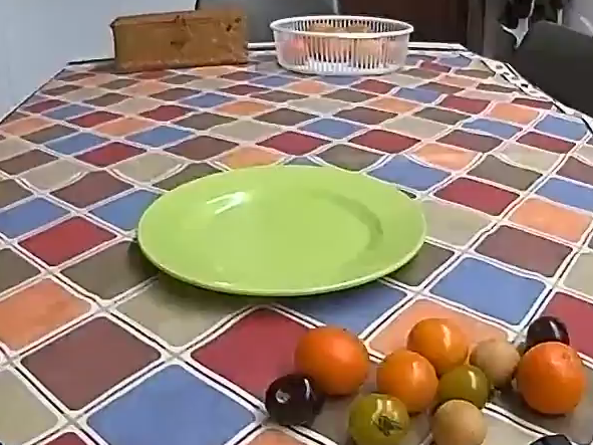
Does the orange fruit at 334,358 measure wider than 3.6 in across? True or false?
false

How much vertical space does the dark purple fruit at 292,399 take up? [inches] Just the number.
0.9

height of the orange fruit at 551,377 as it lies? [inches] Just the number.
1.3

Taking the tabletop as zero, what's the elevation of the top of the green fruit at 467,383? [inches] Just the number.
0.9

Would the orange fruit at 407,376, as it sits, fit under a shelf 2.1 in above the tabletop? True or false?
true

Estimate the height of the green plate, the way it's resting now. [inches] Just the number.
0.7

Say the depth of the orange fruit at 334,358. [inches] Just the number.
12.3

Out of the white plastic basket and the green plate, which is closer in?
green plate

